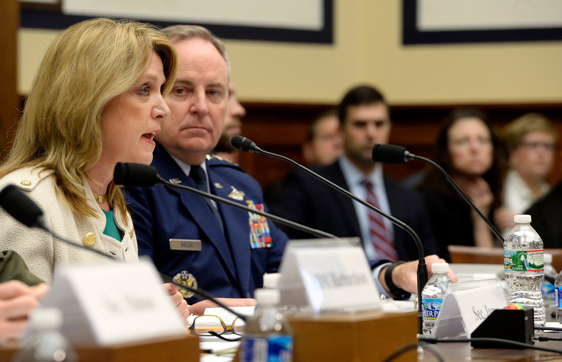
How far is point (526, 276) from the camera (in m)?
3.187
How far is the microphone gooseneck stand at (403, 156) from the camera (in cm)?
316.8
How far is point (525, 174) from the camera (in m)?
5.903
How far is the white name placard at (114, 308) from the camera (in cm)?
260.9
